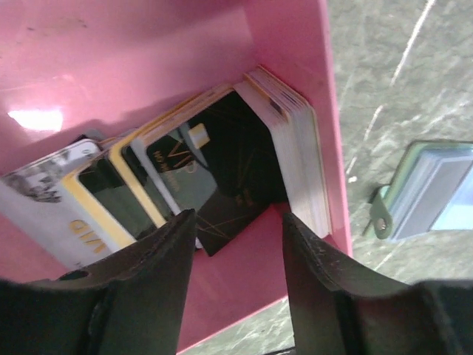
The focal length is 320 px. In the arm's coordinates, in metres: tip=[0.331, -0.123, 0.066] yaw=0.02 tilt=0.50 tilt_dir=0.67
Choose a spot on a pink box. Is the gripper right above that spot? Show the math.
Pink box: pixel (35, 118)
Going straight down, the gripper lands at: (217, 182)
Error right in the image ~ -0.076 m
Error up in the image ~ 0.042 m
Image right, in the arm's axes = (cos(yaw), sin(yaw)) = (cos(0.02), sin(0.02)) = (1.000, 0.020)
Image up, in the arm's axes = (-sin(yaw), cos(yaw)) = (-0.020, 1.000)
Move = error right * image right + error up * image up = -0.076 * (1.000, 0.020) + 0.042 * (-0.020, 1.000) = (-0.077, 0.040) m
Target = tip + move = (0.331, -0.123) + (-0.077, 0.040) = (0.254, -0.083) m
Distance to move = sqrt((-0.077)**2 + 0.040**2) = 0.087 m
Lined up (within 0.02 m)? 0.087 >= 0.02, so no
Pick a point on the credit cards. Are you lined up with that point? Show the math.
Credit cards: pixel (219, 177)
Going straight down, the gripper lands at: (217, 182)
Error right in the image ~ 0.001 m
Error up in the image ~ 0.002 m
Image right, in the arm's axes = (cos(yaw), sin(yaw)) = (cos(0.02), sin(0.02)) = (1.000, 0.020)
Image up, in the arm's axes = (-sin(yaw), cos(yaw)) = (-0.020, 1.000)
Move = error right * image right + error up * image up = 0.001 * (1.000, 0.020) + 0.002 * (-0.020, 1.000) = (0.001, 0.002) m
Target = tip + move = (0.331, -0.123) + (0.001, 0.002) = (0.332, -0.121) m
Distance to move = sqrt(0.001**2 + 0.002**2) = 0.002 m
Lined up (within 0.02 m)? 0.002 < 0.02, so yes
